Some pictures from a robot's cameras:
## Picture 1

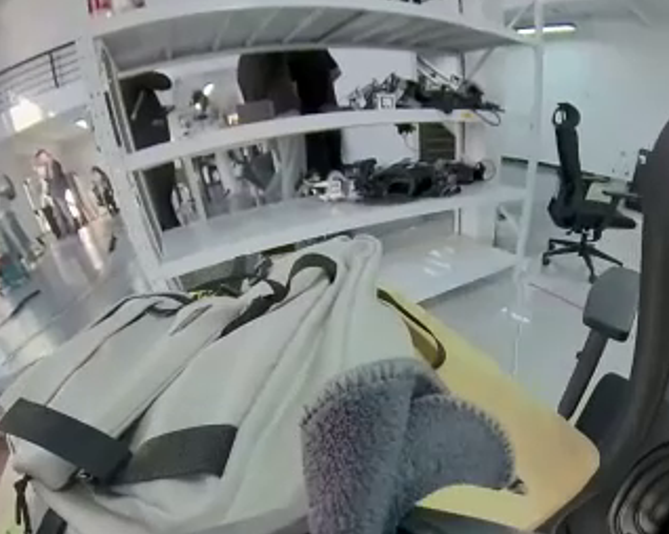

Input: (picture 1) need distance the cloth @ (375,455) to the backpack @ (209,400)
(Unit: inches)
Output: 4.9 in
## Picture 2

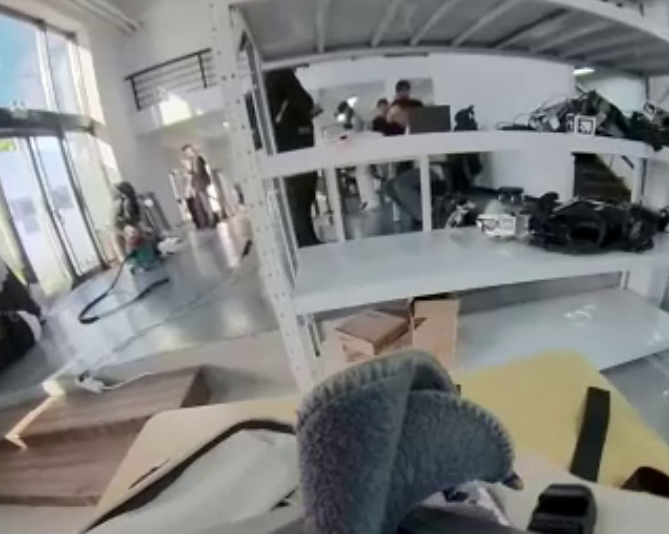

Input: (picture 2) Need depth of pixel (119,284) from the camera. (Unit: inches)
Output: 136.4 in
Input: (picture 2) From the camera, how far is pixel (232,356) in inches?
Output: 62.5 in
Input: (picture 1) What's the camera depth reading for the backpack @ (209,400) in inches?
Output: 6.2 in
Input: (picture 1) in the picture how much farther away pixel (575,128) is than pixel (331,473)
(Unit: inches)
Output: 65.2 in
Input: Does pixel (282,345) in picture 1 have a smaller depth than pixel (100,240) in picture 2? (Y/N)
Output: Y
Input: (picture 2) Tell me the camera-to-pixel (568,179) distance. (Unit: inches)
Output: 129.6 in
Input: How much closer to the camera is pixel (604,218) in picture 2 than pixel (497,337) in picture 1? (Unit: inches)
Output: 19.7 in
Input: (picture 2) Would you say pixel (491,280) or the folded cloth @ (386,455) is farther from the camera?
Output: pixel (491,280)
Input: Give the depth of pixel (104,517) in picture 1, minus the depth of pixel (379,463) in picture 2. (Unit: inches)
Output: 2.1 in
